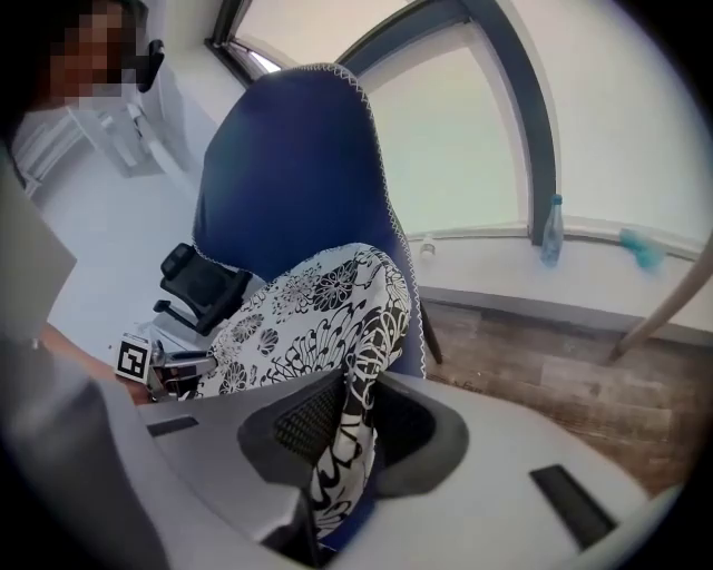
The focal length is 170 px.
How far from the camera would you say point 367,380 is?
0.092 meters
